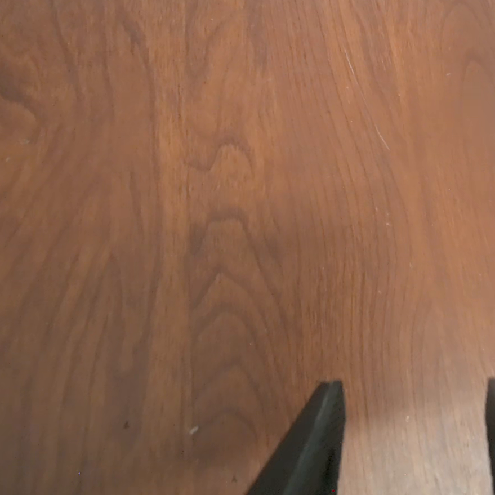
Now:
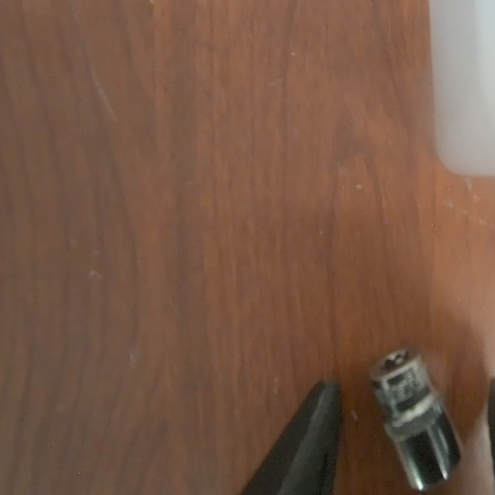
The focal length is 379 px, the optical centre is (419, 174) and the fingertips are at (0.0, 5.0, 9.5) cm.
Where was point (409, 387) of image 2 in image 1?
out of view
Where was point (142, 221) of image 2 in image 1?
[407, 197]
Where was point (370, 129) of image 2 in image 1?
out of view
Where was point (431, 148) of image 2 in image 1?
out of view
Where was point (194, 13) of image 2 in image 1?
[418, 99]
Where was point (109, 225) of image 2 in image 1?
[392, 200]
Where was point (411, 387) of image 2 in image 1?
out of view
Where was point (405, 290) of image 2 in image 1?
out of view
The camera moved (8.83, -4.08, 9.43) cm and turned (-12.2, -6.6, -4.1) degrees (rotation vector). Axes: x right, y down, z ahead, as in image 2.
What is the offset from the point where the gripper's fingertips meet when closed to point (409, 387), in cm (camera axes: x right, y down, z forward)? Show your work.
In image 1: out of view, so can't triangulate
Depth ≈ 9.5 cm
Right of the camera ≈ -0.3 cm
Down from the camera ≈ 5.0 cm
Offset = (right, down, depth) − fingertips = (-0.3, 5.0, 9.5) − (0.0, 5.0, 9.5) = (-0.3, 0.0, 0.0) cm
Between the fingers? yes
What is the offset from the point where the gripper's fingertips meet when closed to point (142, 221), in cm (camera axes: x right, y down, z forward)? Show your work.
In image 1: (407, 197)
Lens distortion: small
With the camera's turn undone = (407, 197) rotated by (12.2, 6.6, 4.1) degrees = (452, 116)
Disparity in x = 452 − 142 = 310 px
Pixels from centre = 452 − 419 = 33 px
Depth = (focal length × move right − pixels from centre × move ahead) ÷ disparity = (379 × 8.83 − 33 × 9.43) ÷ 310 = (3346.57 − 311.19) ÷ 310 = 3035.38 ÷ 310 = 9.8 cm
Right of the camera = (x − centre x) × depth ÷ focal length = (142 − 419) × 9.8 ÷ 379 = -7.2 cm
Down from the camera = (y − centre y) × depth ÷ focal length = (221 − 174) × 9.8 ÷ 379 = 1.2 cm
Offset = (right, down, depth) − fingertips = (-7.2, 1.2, 9.8) − (0.0, 5.0, 9.5) = (-7.2, -3.8, 0.3) cm
Between the fingers? no
